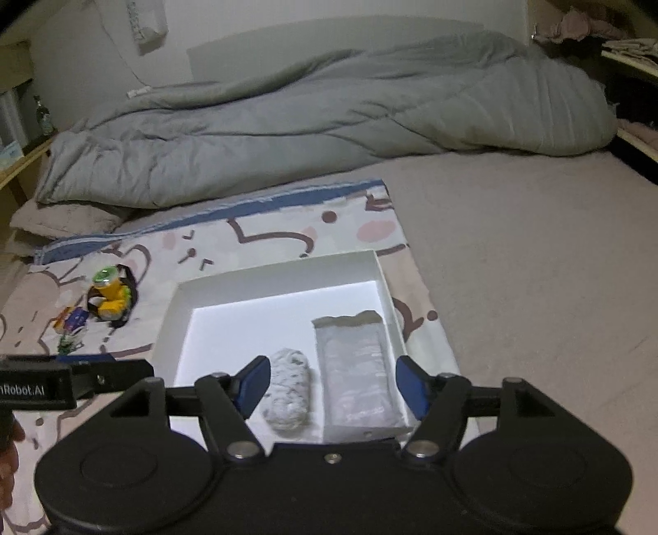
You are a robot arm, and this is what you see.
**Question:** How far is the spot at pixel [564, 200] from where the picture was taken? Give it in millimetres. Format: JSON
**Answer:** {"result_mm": 492}

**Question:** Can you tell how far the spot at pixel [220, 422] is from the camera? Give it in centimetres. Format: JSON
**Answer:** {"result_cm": 6.5}

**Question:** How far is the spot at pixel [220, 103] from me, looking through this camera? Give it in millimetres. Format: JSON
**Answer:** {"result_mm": 790}

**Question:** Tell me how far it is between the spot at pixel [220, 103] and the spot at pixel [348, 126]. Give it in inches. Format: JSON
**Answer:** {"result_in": 18.4}

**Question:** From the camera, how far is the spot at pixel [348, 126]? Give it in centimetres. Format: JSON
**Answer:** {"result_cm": 63.7}

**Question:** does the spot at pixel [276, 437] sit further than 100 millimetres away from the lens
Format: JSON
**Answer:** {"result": true}

